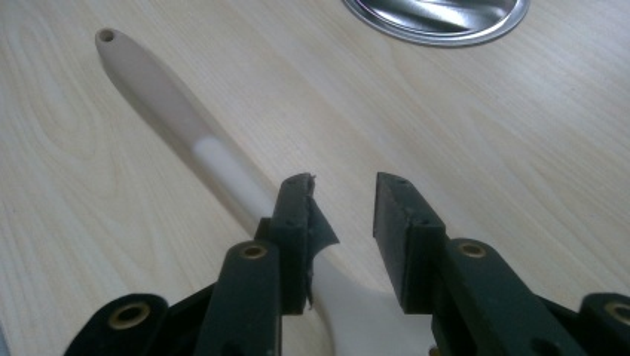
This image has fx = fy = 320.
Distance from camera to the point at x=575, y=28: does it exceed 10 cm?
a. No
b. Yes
b
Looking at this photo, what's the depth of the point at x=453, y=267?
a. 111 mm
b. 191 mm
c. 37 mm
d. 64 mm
d
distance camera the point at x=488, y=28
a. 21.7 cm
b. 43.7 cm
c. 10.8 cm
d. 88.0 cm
a
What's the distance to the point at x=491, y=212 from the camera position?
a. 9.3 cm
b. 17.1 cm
b
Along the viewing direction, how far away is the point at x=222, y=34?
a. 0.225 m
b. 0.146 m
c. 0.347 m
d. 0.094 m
a
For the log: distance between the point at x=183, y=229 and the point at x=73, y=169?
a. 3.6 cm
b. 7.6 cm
b
